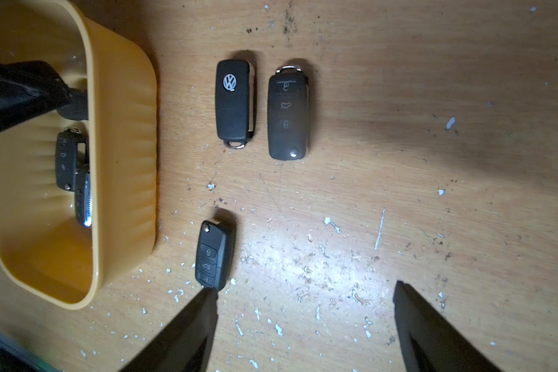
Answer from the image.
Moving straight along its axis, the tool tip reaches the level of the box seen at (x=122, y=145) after 11.8 cm.
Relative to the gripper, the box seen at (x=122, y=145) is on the left.
